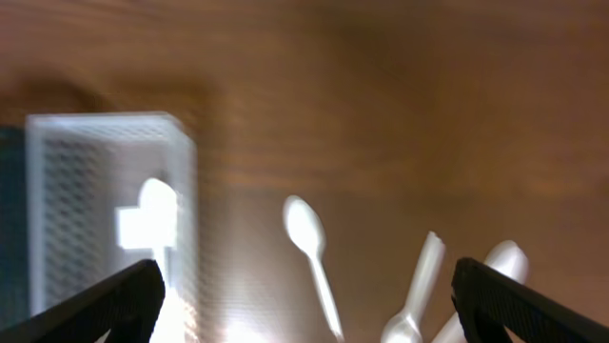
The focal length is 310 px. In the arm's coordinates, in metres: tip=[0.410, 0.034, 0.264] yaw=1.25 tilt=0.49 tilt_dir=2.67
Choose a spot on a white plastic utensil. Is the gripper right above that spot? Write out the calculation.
White plastic utensil: at (506, 258)
Going straight down, the gripper lands at: (284, 211)
Error right in the picture ≈ 0.280 m
Error up in the picture ≈ -0.060 m
Picture right, in the arm's axes = (cos(yaw), sin(yaw)) = (cos(1.25), sin(1.25)) = (0.315, 0.949)
Picture up, in the arm's axes = (-sin(yaw), cos(yaw)) = (-0.949, 0.315)
Move = error right · picture right + error up · picture up = 0.280 · (0.315, 0.949) + (-0.060) · (-0.949, 0.315) = (0.145, 0.247) m
New position = tip + move = (0.410, 0.034) + (0.145, 0.247) = (0.555, 0.281) m
Length of the move = √(0.145² + 0.247²) = 0.286 m
Lined up (within 0.02 m)? 0.286 ≥ 0.02, so no
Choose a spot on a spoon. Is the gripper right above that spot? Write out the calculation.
Spoon: at (301, 219)
Going straight down, the gripper lands at: (284, 211)
Error right in the picture ≈ 0.020 m
Error up in the picture ≈ -0.009 m
Picture right, in the arm's axes = (cos(yaw), sin(yaw)) = (cos(1.25), sin(1.25)) = (0.315, 0.949)
Picture up, in the arm's axes = (-sin(yaw), cos(yaw)) = (-0.949, 0.315)
Move = error right · picture right + error up · picture up = 0.020 · (0.315, 0.949) + (-0.009) · (-0.949, 0.315) = (0.015, 0.016) m
New position = tip + move = (0.410, 0.034) + (0.015, 0.016) = (0.425, 0.050) m
Length of the move = √(0.015² + 0.016²) = 0.022 m
Lined up (within 0.02 m)? 0.022 ≥ 0.02, so no
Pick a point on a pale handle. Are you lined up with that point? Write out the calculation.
Pale handle: at (432, 252)
Going straight down, the gripper lands at: (284, 211)
Error right in the picture ≈ 0.183 m
Error up in the picture ≈ -0.051 m
Picture right, in the arm's axes = (cos(yaw), sin(yaw)) = (cos(1.25), sin(1.25)) = (0.315, 0.949)
Picture up, in the arm's axes = (-sin(yaw), cos(yaw)) = (-0.949, 0.315)
Move = error right · picture right + error up · picture up = 0.183 · (0.315, 0.949) + (-0.051) · (-0.949, 0.315) = (0.106, 0.158) m
New position = tip + move = (0.410, 0.034) + (0.106, 0.158) = (0.516, 0.192) m
Length of the move = √(0.106² + 0.158²) = 0.190 m
Lined up (within 0.02 m)? 0.190 ≥ 0.02, so no
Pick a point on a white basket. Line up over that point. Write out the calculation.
White basket: at (96, 153)
Going straight down, the gripper lands at: (284, 211)
Error right in the picture ≈ -0.214 m
Error up in the picture ≈ 0.066 m
Picture right, in the arm's axes = (cos(yaw), sin(yaw)) = (cos(1.25), sin(1.25)) = (0.315, 0.949)
Picture up, in the arm's axes = (-sin(yaw), cos(yaw)) = (-0.949, 0.315)
Move = error right · picture right + error up · picture up = -0.214 · (0.315, 0.949) + 0.066 · (-0.949, 0.315) = (-0.130, -0.182) m
New position = tip + move = (0.410, 0.034) + (-0.130, -0.182) = (0.280, -0.148) m
Length of the move = √((-0.130)² + (-0.182)²) = 0.224 m
Lined up before the move (within 0.02 m)? 0.224 ≥ 0.02, so no
